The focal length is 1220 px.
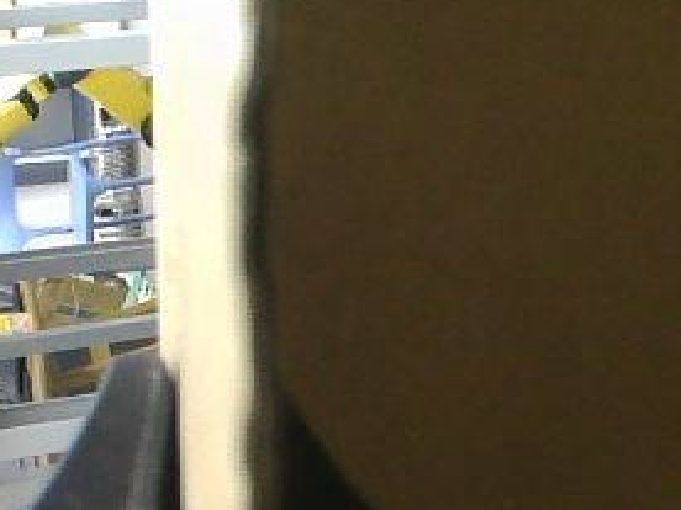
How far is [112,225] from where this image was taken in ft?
15.880

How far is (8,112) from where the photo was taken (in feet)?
10.402

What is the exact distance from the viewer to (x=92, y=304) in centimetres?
365.9

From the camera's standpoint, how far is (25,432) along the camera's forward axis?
5.966 ft

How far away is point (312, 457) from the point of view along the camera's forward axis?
9.7 cm

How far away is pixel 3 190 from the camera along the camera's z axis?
15.510ft

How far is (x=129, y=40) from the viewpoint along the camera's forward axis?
1701 millimetres
